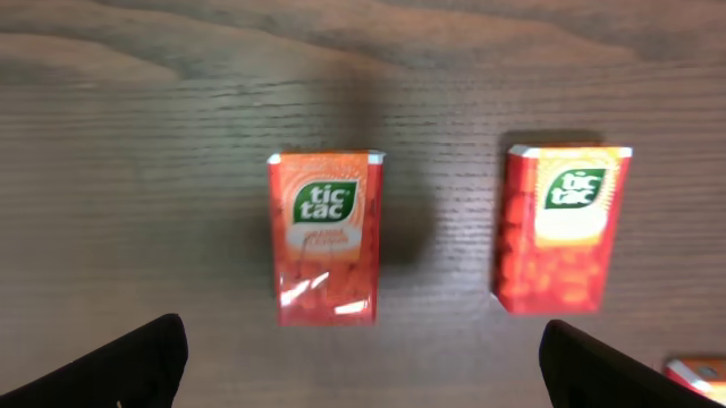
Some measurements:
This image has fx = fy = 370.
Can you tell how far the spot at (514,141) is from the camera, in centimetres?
Approx. 14.0 cm.
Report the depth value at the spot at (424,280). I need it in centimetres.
Approx. 15.0 cm.
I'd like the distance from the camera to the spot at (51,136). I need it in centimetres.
Approx. 12.9 cm.
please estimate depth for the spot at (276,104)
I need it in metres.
Approx. 0.131 m.
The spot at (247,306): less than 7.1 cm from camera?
No.
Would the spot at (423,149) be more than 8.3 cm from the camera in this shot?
Yes.
